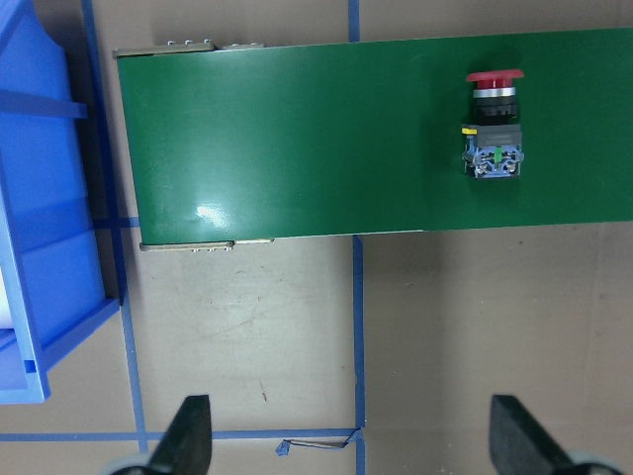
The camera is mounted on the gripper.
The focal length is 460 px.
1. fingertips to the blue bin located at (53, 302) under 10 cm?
no
